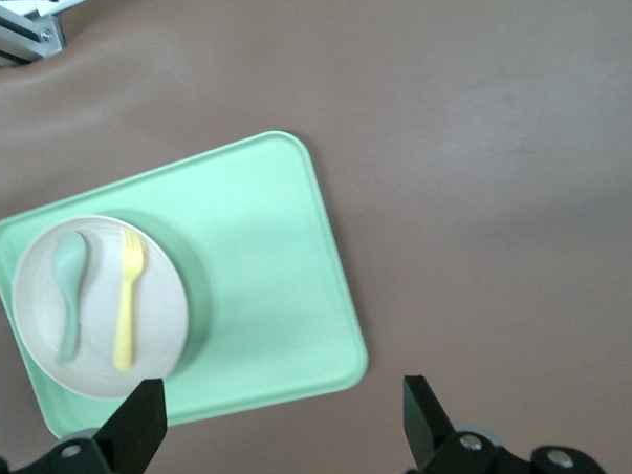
<question>How far does the spot at pixel 560,198 lie from the point of view of this shot? In millimetres, please. Answer in a sentence.</question>
<answer>From the viewpoint of this photo, the spot at pixel 560,198 is 370 mm away.</answer>
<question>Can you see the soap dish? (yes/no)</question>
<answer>No</answer>
<question>the spot at pixel 452,252 further than 160 mm from cam
(yes/no)</question>
<answer>Yes</answer>
<question>Point to the tray, then give the depth in millimetres.</question>
<answer>257,265, 413 mm</answer>
